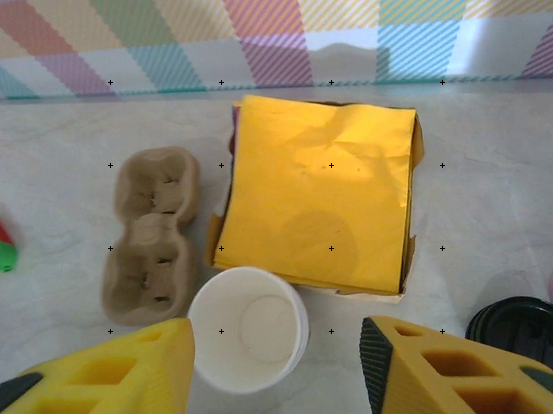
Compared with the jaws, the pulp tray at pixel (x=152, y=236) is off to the left.
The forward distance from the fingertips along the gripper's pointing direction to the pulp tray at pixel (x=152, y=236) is 26.6 centimetres.
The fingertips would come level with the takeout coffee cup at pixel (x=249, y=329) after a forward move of 17.8 centimetres.
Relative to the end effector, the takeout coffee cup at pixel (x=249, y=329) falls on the left.
